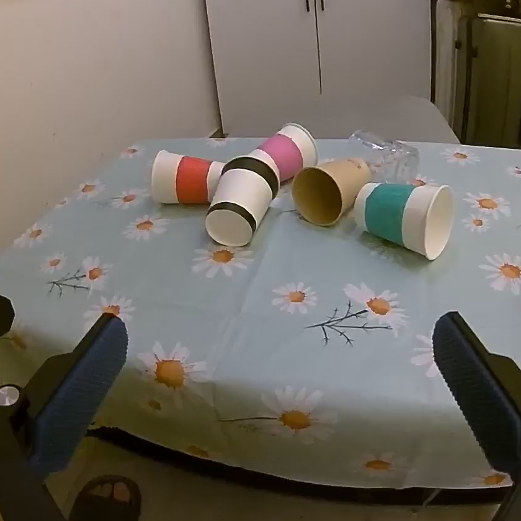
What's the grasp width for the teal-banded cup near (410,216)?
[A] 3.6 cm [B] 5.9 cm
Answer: [B] 5.9 cm
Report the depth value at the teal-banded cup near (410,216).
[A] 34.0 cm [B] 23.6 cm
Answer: [A] 34.0 cm
